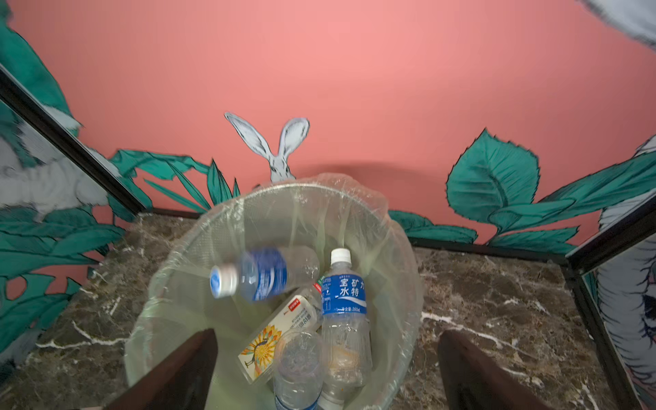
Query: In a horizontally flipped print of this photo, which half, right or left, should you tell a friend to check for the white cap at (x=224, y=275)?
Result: Right.
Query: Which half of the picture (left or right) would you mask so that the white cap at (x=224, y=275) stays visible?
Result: Right.
